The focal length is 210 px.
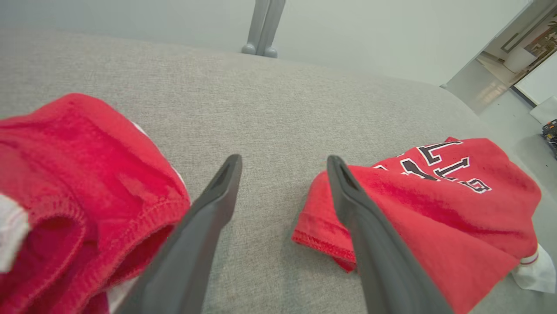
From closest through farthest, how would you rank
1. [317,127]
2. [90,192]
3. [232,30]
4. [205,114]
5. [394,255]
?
[394,255], [90,192], [205,114], [317,127], [232,30]

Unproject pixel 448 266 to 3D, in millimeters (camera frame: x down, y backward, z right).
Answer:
(80, -142, 118)

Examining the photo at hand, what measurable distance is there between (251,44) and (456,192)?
602 mm

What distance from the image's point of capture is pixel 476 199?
0.190 metres

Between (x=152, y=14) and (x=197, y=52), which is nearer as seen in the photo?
(x=197, y=52)

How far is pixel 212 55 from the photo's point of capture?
296mm

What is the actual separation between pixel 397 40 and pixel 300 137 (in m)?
0.750

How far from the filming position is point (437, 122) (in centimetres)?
39.6

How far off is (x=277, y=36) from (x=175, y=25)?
276 mm

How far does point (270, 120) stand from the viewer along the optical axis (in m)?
0.241

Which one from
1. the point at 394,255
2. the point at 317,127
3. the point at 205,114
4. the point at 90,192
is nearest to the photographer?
the point at 394,255

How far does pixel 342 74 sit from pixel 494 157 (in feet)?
0.829

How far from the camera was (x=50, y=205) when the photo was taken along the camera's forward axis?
0.277 ft

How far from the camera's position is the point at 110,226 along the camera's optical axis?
0.111m

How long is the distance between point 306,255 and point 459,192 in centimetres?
14.7

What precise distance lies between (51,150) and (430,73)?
122.2 centimetres

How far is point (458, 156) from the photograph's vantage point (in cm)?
25.6

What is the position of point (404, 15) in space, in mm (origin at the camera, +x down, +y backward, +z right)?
(-440, -670, 410)

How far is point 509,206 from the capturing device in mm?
211

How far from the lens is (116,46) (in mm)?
249

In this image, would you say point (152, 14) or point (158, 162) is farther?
point (152, 14)

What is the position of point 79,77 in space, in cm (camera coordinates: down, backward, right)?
(-7.3, -20.1, -19.6)

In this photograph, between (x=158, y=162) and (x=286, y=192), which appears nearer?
(x=158, y=162)
